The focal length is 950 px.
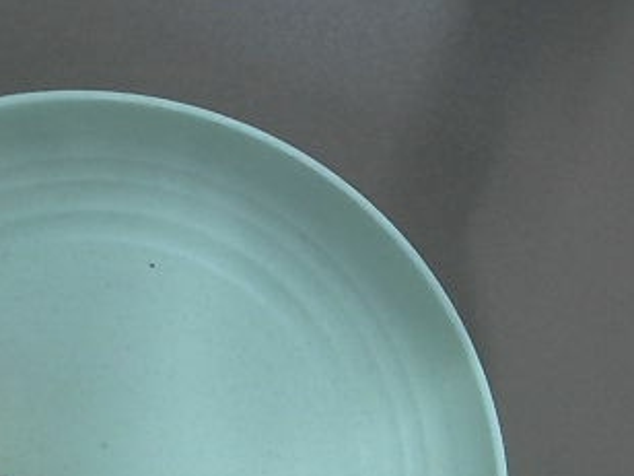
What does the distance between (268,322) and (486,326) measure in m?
0.067

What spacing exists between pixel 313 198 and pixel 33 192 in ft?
0.258

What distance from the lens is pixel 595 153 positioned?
0.296 meters

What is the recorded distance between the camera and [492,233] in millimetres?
292

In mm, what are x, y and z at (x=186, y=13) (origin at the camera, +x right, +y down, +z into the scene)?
(-39, -66, 278)

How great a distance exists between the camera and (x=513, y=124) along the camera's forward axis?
0.292 m

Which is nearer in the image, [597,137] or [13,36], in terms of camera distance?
[13,36]

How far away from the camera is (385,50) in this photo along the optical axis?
28.7 cm

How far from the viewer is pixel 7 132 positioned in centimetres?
25.1

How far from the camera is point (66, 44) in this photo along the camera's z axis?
27.3 centimetres

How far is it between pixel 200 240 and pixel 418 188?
6.8 centimetres

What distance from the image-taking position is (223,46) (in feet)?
0.917

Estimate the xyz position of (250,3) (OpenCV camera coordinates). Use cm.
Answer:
(-2.0, -7.0, 28.1)

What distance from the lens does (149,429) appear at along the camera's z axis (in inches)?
10.70

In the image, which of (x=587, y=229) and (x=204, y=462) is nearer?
(x=204, y=462)

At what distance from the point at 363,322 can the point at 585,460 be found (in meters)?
0.084

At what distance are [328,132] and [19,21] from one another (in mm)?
96

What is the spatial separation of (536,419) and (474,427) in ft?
0.116

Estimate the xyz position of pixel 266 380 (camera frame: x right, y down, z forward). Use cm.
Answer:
(-1.5, 4.1, 27.6)

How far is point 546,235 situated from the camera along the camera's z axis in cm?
29.4

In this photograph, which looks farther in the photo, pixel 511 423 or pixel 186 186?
pixel 511 423
